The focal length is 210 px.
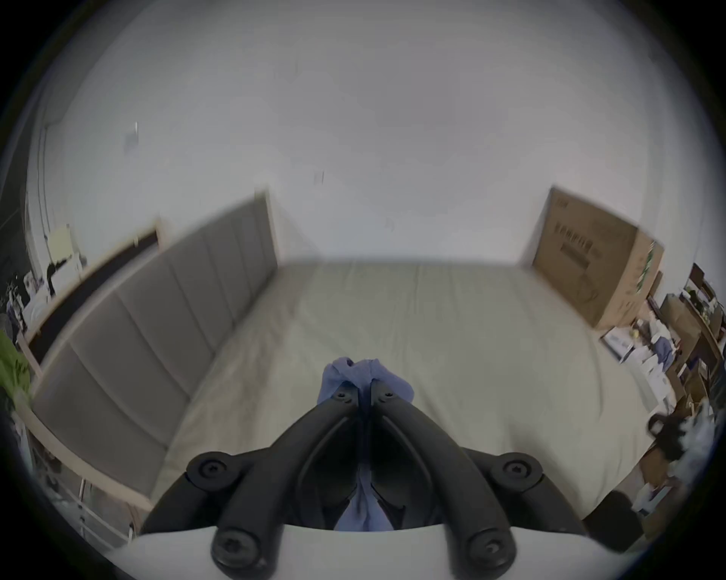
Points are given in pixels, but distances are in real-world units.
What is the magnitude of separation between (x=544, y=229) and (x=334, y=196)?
1.204 m

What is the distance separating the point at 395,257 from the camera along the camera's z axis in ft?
3.571

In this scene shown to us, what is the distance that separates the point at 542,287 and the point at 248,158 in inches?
62.88

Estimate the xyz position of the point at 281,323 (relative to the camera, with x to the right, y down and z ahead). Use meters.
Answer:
(-0.275, 0.111, 0.683)

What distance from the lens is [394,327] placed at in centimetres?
66.5

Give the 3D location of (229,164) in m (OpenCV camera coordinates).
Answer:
(-0.673, -0.636, 0.824)

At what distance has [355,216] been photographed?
994mm

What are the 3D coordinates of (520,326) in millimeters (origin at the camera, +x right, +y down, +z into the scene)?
(566, 127, 638)

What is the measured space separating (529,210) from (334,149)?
3.511 ft

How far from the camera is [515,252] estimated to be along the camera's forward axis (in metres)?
1.050

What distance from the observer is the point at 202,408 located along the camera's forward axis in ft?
1.311

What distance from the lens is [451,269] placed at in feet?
3.220

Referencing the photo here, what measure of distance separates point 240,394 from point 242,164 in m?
1.008

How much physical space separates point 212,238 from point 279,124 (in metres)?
0.631

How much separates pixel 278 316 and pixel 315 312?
13.4 centimetres

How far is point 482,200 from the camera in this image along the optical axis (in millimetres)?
907

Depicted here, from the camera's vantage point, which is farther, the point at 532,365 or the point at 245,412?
the point at 532,365

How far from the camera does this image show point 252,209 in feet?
2.560

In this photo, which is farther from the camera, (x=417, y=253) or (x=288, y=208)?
(x=417, y=253)

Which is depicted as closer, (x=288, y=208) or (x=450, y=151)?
(x=450, y=151)

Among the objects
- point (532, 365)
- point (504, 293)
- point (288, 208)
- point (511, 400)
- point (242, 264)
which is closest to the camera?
point (511, 400)

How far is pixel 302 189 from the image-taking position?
92.1cm

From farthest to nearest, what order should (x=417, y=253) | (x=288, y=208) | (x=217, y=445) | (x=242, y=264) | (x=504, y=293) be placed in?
(x=417, y=253) → (x=288, y=208) → (x=504, y=293) → (x=242, y=264) → (x=217, y=445)
